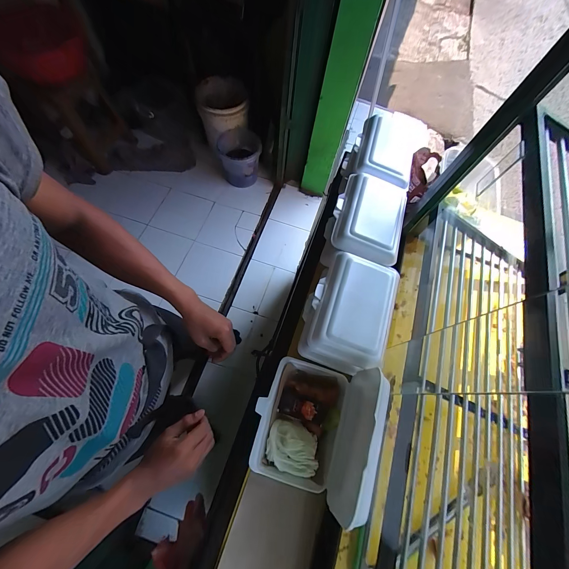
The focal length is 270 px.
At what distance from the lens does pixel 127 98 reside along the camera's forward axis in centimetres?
152.4

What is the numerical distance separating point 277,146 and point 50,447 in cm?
155.3

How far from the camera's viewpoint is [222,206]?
5.299 ft

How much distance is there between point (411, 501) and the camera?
35.0 centimetres

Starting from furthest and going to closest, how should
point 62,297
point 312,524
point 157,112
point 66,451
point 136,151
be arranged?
point 136,151, point 157,112, point 312,524, point 66,451, point 62,297

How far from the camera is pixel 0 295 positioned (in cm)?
17.3

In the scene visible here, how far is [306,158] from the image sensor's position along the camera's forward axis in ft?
4.911

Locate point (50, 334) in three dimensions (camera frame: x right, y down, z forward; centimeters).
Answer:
(-18.2, 3.9, 21.1)

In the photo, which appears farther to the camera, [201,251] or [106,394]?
[201,251]

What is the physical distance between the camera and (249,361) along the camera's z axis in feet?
4.201

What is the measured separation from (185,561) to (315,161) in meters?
1.579

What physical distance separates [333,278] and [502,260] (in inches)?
15.94

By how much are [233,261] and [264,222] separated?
295mm

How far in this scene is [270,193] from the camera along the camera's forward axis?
5.469 feet

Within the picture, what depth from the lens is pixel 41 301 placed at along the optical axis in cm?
20.1

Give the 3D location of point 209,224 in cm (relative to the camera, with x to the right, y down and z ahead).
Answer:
(-43.6, -34.9, 158.2)

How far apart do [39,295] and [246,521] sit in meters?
0.476

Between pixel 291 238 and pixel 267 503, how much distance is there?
1.305 m

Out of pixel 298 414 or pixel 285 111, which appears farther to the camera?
pixel 285 111

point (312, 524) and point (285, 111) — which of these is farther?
point (285, 111)

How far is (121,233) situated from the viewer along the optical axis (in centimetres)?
41.9

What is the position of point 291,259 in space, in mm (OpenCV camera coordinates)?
(40, -146, 1556)

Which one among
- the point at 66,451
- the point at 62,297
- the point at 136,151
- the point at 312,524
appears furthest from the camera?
the point at 136,151
